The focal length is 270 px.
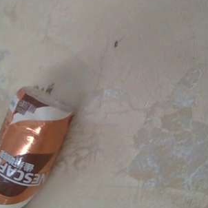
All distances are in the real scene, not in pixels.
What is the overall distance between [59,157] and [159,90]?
0.122 metres

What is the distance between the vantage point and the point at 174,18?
27.1cm

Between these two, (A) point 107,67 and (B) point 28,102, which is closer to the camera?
(B) point 28,102

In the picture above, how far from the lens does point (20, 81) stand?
0.329 metres

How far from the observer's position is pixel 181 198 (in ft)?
0.752

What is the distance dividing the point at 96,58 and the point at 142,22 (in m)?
0.063

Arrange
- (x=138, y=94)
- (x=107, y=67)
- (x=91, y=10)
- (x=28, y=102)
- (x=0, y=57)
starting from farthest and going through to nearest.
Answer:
(x=0, y=57) > (x=91, y=10) > (x=107, y=67) > (x=138, y=94) > (x=28, y=102)

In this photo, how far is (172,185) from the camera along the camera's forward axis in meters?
0.234

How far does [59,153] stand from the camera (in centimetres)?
28.4

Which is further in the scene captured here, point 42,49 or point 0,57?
point 0,57

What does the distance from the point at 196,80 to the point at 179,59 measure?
26 millimetres

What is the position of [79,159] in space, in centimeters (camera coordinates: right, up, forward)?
(-2.4, -5.5, 27.4)

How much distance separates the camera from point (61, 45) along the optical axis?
31.8 cm

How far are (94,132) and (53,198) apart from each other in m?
0.077

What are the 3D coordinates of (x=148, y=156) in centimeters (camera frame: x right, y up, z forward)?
(4.0, -4.7, 24.8)

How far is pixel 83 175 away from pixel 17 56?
0.573ft

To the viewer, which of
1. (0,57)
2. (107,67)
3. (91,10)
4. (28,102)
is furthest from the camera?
(0,57)

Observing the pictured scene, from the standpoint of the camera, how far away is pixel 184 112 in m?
0.245

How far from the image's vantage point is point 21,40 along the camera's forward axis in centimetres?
34.5

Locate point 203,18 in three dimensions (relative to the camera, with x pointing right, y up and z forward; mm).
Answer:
(97, 84, 259)

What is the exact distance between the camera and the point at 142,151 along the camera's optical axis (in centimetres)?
25.1

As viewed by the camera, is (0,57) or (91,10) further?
(0,57)

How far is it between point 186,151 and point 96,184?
0.090 meters
